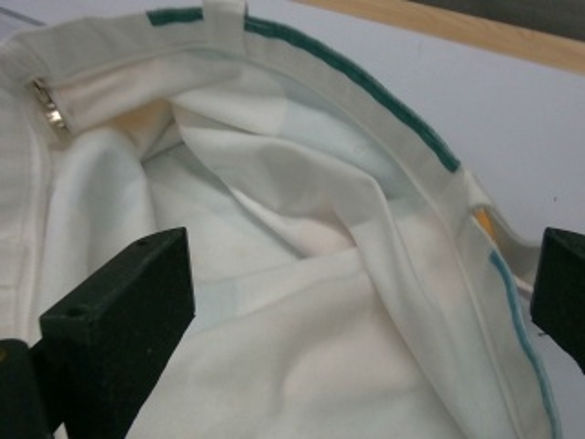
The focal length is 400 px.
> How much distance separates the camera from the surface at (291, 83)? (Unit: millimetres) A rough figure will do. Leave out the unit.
250
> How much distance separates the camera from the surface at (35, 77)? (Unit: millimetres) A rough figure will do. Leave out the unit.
240
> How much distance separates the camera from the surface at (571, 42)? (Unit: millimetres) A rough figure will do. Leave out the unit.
399
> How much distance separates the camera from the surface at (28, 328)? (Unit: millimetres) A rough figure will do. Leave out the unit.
212
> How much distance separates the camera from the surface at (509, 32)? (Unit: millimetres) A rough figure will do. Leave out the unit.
418
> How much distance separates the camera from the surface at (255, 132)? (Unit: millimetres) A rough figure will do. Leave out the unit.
256
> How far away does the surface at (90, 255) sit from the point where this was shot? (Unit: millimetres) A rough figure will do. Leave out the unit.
226
